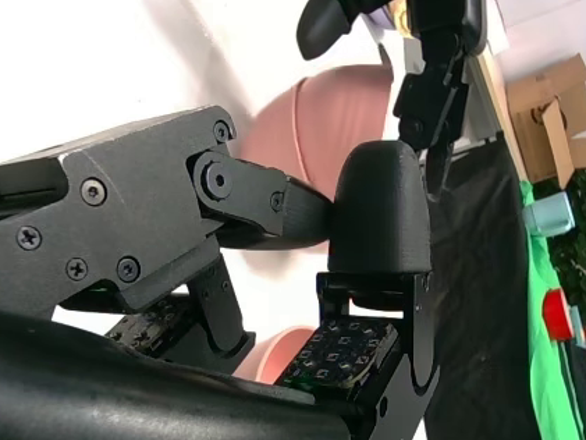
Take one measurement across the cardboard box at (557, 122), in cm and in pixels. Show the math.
True size: about 43.3 cm
Endpoints: (543, 70), (571, 175)
Size in pixels = sqrt((571 - 543)^2 + (175 - 70)^2) = 109 px
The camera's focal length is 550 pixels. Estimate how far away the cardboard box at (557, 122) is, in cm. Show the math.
Depth = focal length * true size / size in pixels = 550 * 43.3 / 109 = 218.5 cm
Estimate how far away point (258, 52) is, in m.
0.441
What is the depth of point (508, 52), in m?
2.191
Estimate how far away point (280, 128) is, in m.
0.344
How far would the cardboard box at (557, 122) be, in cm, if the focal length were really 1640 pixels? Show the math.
Depth = focal length * true size / size in pixels = 1640 * 43.3 / 109 = 651.5 cm
